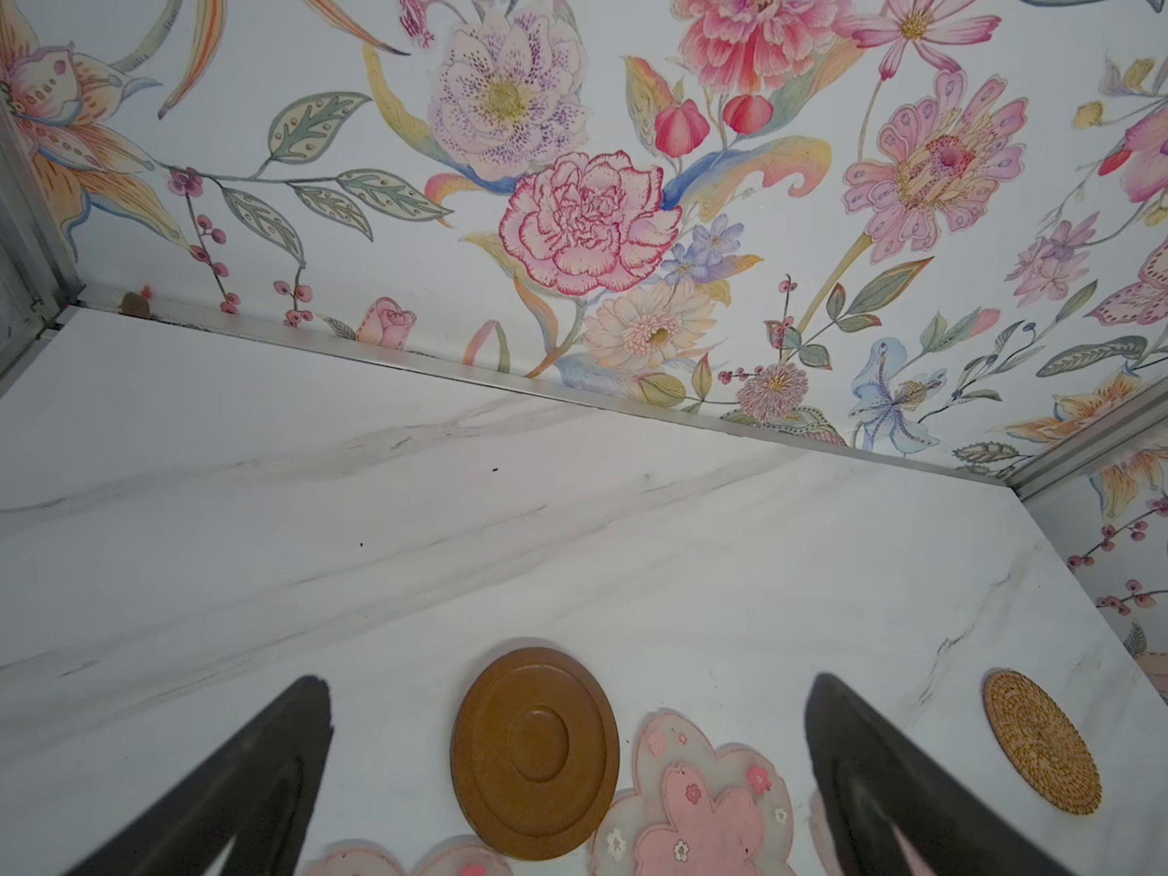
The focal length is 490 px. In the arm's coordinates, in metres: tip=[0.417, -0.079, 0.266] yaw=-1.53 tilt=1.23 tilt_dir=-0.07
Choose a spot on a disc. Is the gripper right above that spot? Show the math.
Disc: pixel (533, 750)
Going straight down, the gripper lands at: (423, 844)
Error right in the picture ≈ 0.060 m
Error up in the picture ≈ 0.045 m
Picture right, in the arm's axes = (cos(yaw), sin(yaw)) = (cos(-1.53), sin(-1.53)) = (0.041, -0.999)
Picture up, in the arm's axes = (-sin(yaw), cos(yaw)) = (0.999, 0.041)
Move = error right × picture right + error up × picture up = 0.060 × (0.041, -0.999) + 0.045 × (0.999, 0.041) = (0.047, -0.058) m
New position = tip + move = (0.417, -0.079) + (0.047, -0.058) = (0.464, -0.137) m
Distance to move = √(0.047² + (-0.058)²) = 0.075 m
Lined up (within 0.02 m)? 0.075 ≥ 0.02, so no
